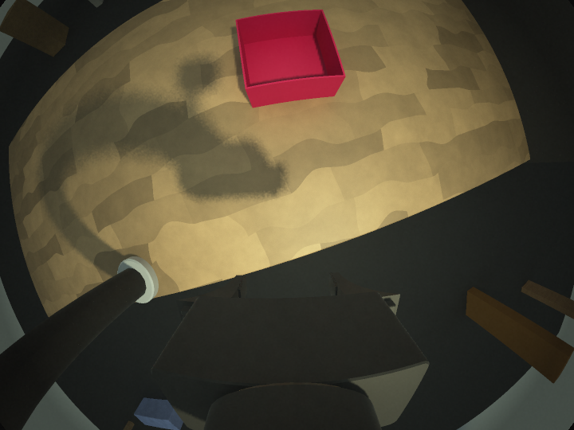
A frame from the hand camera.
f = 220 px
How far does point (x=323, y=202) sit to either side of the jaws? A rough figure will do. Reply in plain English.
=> Measured left/right from the fingertips, point (x=323, y=202) sits 6 cm to the right.
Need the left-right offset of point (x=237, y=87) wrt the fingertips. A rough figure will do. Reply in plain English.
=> The left/right gap between the gripper fingers and point (x=237, y=87) measures 8 cm to the left.
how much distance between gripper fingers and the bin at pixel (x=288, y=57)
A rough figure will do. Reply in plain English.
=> The bin at pixel (x=288, y=57) is located 34 cm from the end effector's fingertips.
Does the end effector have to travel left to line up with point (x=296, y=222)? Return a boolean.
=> false
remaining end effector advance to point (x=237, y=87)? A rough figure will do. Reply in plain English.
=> Counting only the direction the gripper points, point (x=237, y=87) is ahead of the jaw tips by 19 cm.
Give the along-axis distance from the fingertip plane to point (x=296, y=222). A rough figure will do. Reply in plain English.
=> The axial distance from the jaws to point (x=296, y=222) is 18 cm.
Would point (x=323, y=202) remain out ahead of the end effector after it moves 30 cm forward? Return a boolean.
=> false
